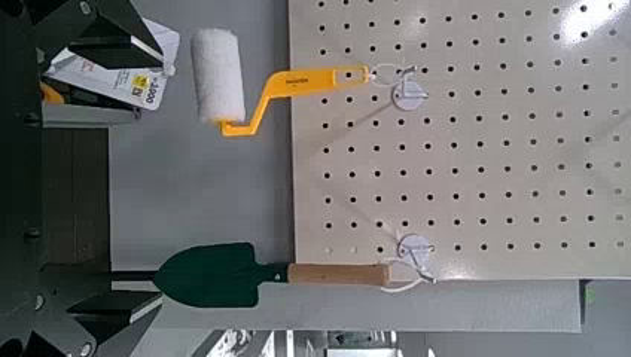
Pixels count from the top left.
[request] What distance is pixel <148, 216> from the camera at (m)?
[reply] Maybe 0.431 metres.
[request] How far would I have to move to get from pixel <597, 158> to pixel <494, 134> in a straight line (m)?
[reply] Just about 0.113 metres.
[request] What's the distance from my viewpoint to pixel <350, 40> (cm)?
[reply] 37.6 centimetres.
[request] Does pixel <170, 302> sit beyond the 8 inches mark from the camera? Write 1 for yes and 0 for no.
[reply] 1
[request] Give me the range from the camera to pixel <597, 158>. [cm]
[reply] Roughly 35.2 centimetres.
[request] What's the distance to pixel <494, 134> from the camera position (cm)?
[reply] Somewhere near 36.1 centimetres.
